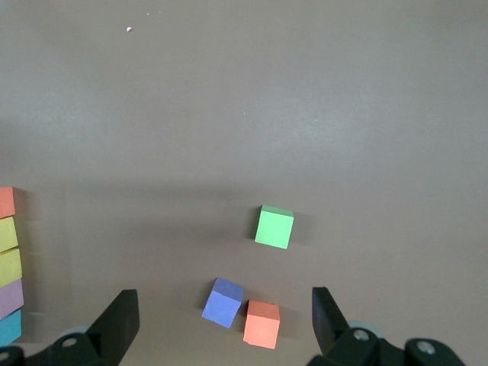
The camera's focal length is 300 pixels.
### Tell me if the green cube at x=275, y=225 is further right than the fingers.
yes

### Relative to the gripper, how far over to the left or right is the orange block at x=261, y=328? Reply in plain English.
The arm's lateral step to align the jaws with the orange block at x=261, y=328 is 4.5 centimeters right.

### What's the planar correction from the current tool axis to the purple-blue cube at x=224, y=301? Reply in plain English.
To center the purple-blue cube at x=224, y=301 on the tool axis, the gripper moves 2.5 centimeters left and 20.3 centimeters down.

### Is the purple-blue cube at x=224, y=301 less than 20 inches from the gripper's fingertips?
yes

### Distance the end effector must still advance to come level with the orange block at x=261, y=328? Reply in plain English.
Along the tool axis, the orange block at x=261, y=328 sits beyond the tool tip by 36.4 centimeters.

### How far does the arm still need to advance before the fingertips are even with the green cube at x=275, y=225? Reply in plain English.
The forward distance from the fingertips along the gripper's pointing direction to the green cube at x=275, y=225 is 36.1 centimeters.

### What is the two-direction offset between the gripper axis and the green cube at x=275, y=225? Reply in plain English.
To center the green cube at x=275, y=225 on the tool axis, the gripper moves 6.8 centimeters right and 5.6 centimeters down.

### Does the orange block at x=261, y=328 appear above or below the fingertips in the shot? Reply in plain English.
The orange block at x=261, y=328 appears below the fingertips in the shot.

